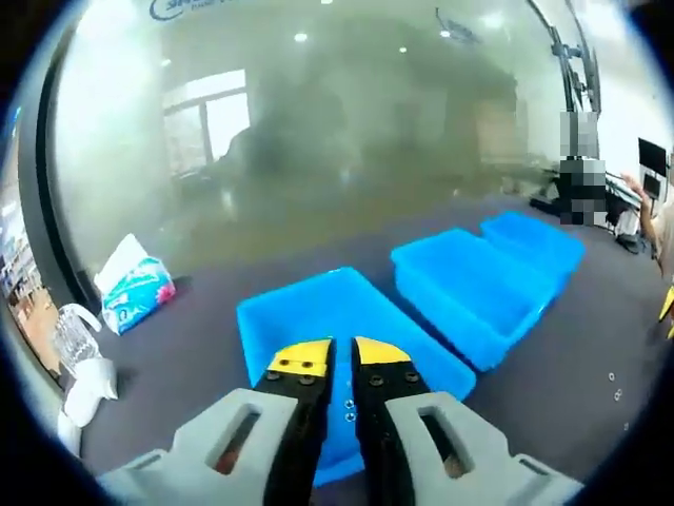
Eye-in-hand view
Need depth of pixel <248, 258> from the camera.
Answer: It's 14.4 inches away.
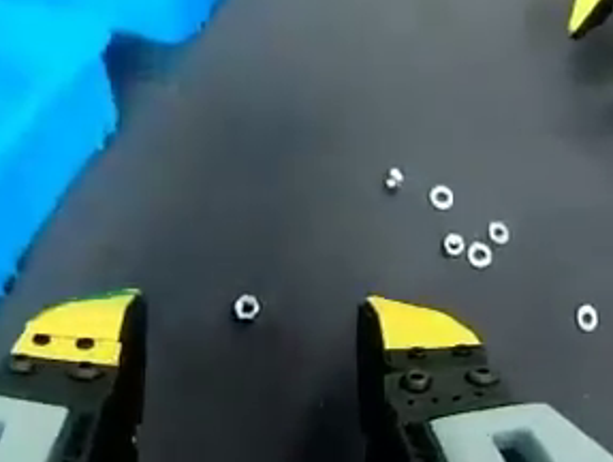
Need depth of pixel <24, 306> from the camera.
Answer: It's 5.6 inches away.
